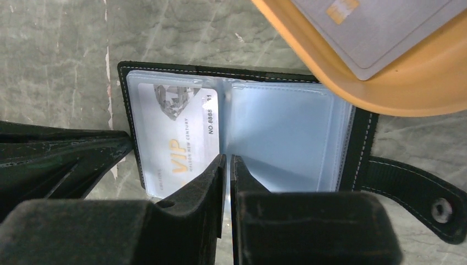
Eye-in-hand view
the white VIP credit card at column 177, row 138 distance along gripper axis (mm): 17
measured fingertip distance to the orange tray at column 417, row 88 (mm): 102
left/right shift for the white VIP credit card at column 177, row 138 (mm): left: 34
